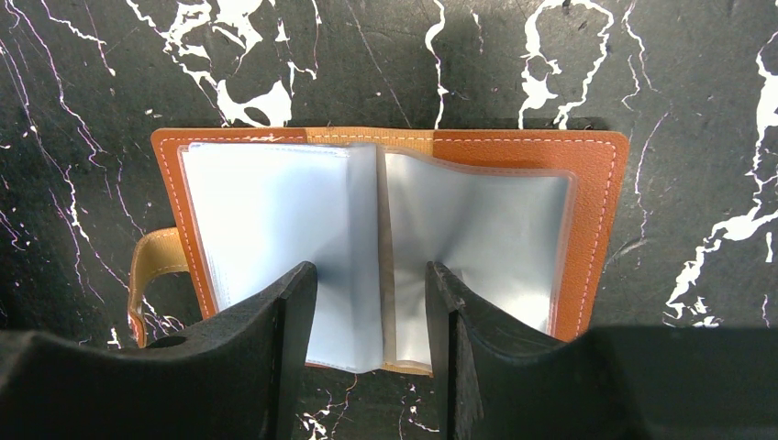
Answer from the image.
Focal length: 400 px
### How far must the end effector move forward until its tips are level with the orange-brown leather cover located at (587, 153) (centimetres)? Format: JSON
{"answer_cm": 1.2}

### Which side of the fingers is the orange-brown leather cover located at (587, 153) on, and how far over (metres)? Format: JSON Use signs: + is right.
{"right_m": 0.069}

